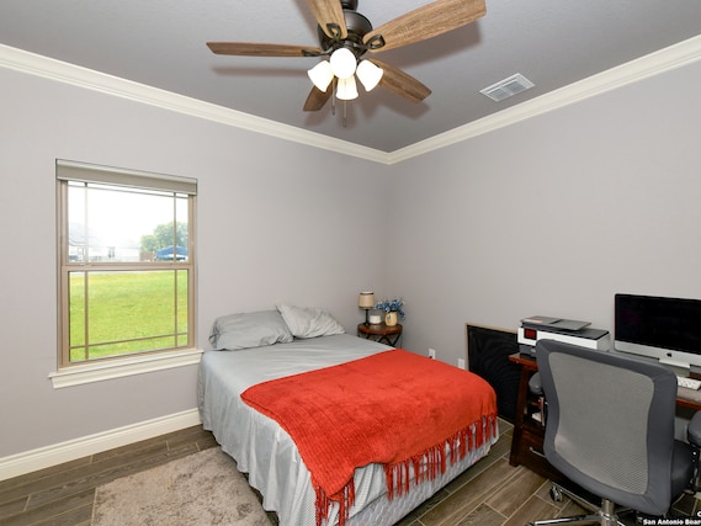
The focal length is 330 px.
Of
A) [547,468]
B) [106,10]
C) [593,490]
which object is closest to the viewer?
[593,490]

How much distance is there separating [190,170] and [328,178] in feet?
4.70

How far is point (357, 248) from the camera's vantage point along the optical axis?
401 centimetres

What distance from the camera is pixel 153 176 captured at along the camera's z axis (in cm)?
272

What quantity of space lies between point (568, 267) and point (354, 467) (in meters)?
2.22

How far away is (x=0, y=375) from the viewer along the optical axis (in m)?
2.21

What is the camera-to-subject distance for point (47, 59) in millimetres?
2268

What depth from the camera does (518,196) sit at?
9.55 feet

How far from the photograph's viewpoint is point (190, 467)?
7.48 ft

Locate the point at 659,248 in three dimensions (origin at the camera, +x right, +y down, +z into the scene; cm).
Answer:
(204, -10, 214)

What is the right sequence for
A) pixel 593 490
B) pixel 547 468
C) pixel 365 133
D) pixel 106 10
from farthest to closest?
pixel 365 133
pixel 547 468
pixel 106 10
pixel 593 490

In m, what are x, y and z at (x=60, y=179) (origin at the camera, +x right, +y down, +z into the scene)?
(-2.07, -0.60, 2.38)

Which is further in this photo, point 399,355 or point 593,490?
point 399,355

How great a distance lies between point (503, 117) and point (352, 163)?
65.8 inches

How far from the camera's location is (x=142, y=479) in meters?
2.15

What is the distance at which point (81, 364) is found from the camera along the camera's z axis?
99.8 inches

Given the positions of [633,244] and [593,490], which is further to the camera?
[633,244]

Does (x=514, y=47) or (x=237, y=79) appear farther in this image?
(x=237, y=79)

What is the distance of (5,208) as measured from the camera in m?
2.21

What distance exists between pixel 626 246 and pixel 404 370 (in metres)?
1.78

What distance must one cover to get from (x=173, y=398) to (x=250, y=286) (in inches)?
44.9

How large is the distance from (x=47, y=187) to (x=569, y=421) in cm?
353

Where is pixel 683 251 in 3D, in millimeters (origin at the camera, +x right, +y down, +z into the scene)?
(2107, -70, 2052)
